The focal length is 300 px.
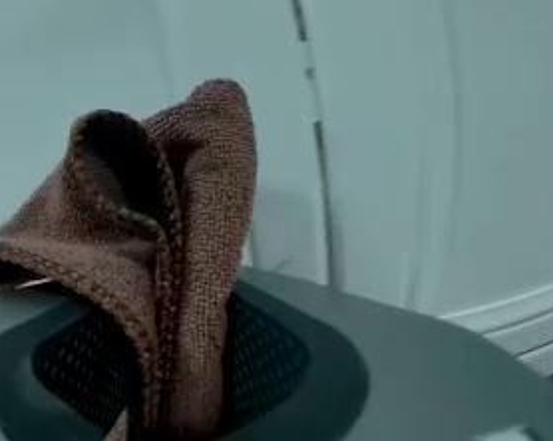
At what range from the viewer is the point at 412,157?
0.380ft

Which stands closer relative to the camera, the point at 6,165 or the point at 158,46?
the point at 158,46

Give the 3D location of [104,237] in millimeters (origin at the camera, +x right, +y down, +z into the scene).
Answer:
(-49, 8, 81)

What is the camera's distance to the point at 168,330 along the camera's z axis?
0.085m

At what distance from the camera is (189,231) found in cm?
8.2

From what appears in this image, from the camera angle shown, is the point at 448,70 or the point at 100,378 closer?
the point at 100,378

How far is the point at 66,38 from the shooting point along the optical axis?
8.8 cm

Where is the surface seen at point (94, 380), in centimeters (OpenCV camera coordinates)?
(-4.3, 4.6, 7.1)

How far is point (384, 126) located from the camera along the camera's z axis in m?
0.109

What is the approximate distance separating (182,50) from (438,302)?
0.554 ft

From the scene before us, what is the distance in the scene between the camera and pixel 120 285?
74 mm

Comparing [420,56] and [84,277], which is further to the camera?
[420,56]

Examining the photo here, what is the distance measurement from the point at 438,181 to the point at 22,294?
0.145 m

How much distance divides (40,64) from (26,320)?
4.41 inches

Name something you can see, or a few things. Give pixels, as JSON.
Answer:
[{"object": "cloth", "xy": [148, 211]}]

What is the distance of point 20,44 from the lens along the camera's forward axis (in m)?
0.088

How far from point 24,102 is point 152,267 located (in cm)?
10.8

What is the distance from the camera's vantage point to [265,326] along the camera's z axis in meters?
0.082
